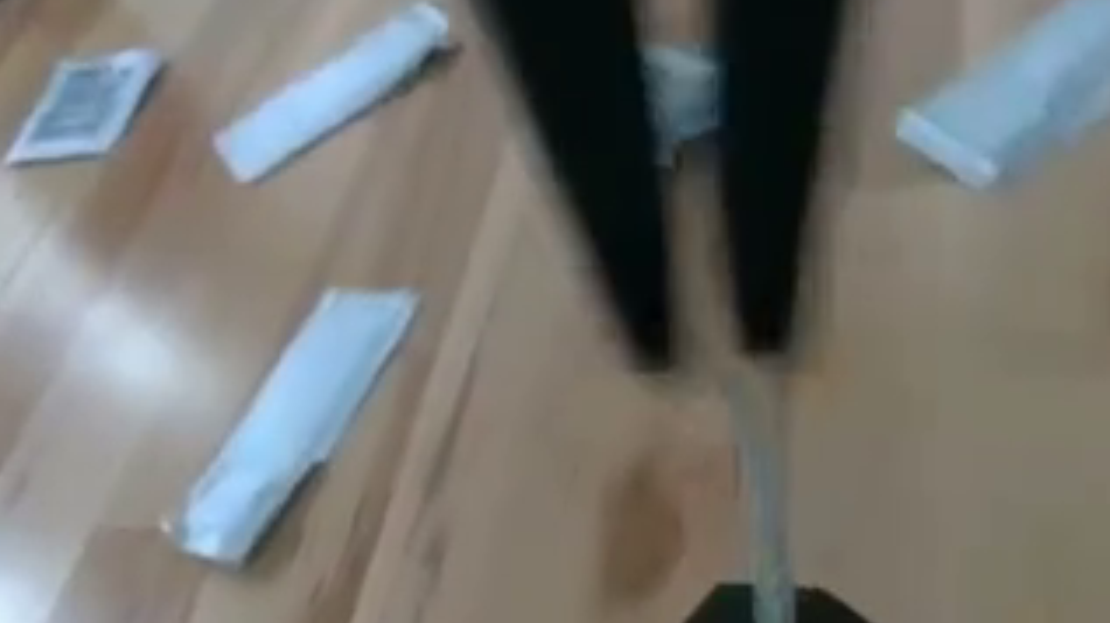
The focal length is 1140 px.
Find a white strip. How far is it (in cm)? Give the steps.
Pixel: (327, 372)
Opposite edges: (204, 558), (379, 292)
Size in the image = sqrt((379 - 204)**2 + (558 - 292)**2) = 318 px
Real size ~ 8.7 cm
Distance = focal length * real size / size in the image = 1140 * 8.7 / 318 = 31.2 cm
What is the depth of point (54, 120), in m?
0.44
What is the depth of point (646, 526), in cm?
24.5
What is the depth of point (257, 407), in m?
0.30
